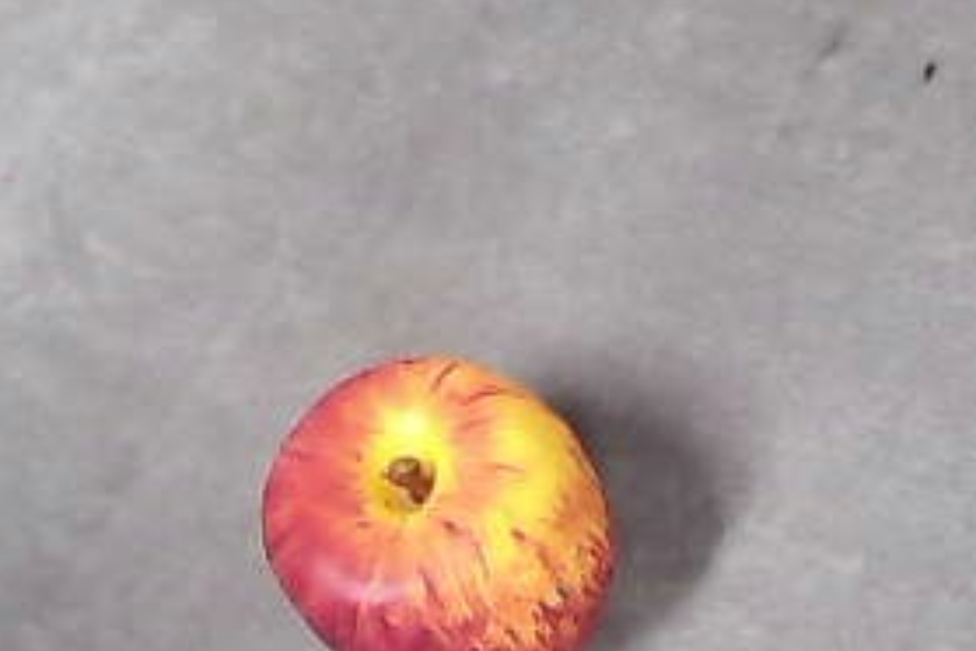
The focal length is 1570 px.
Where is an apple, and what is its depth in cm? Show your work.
Location: (439, 530)
Edges: (327, 646), (558, 416)
Span in pixels = √((558 - 327)² + (646 - 416)²) = 326 px
Actual span ≈ 6.7 cm
Distance from the camera = focal length · actual span / span in pixels = 1570 · 6.7 / 326 = 32.3 cm
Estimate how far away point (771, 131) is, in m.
0.39
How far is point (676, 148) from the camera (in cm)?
40.0
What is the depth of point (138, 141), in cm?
46.5
